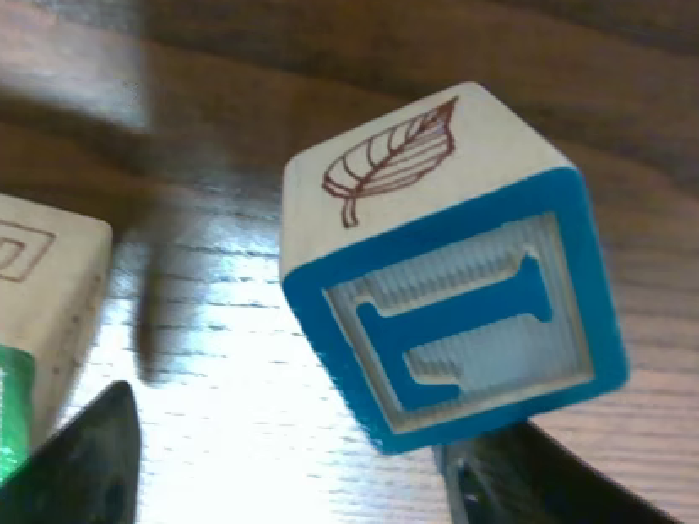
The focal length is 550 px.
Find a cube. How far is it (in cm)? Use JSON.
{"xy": [441, 271], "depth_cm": 5.6}
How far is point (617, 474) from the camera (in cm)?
10.9
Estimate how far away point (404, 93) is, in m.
0.076
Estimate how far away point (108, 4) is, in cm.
7.2
